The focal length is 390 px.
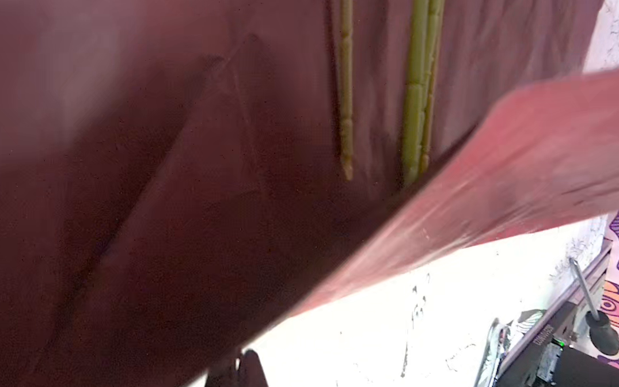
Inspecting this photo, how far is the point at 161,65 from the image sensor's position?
8.8 centimetres

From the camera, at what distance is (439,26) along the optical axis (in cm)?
17.4

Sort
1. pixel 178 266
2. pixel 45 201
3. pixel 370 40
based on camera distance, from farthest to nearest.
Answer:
pixel 370 40 → pixel 178 266 → pixel 45 201

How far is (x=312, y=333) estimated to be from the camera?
0.165 meters

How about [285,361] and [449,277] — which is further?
[449,277]

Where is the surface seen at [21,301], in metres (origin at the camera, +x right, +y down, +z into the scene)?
(-0.064, 0.023, 0.078)

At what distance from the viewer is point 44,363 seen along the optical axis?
85 millimetres

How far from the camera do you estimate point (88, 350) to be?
0.303 feet

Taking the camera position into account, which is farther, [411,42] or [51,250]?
[411,42]

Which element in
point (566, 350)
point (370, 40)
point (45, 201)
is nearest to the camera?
point (45, 201)

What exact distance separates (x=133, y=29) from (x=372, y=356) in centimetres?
18.1

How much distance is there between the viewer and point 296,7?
0.378ft

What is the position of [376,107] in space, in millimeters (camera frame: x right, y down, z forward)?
(25, -32, 159)

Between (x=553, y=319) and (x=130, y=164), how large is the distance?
494 millimetres

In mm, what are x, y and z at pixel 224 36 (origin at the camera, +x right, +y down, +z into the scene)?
(-23, -40, 99)

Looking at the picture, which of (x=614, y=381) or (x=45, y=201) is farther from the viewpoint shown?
(x=614, y=381)

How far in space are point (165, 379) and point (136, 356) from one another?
0.045 ft

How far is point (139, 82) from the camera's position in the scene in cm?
8.5

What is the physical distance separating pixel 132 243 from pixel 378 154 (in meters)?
0.106

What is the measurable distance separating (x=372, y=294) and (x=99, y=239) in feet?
0.444

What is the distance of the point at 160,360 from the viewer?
0.360 feet

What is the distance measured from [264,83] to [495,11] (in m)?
0.159

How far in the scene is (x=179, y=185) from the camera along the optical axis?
0.331ft
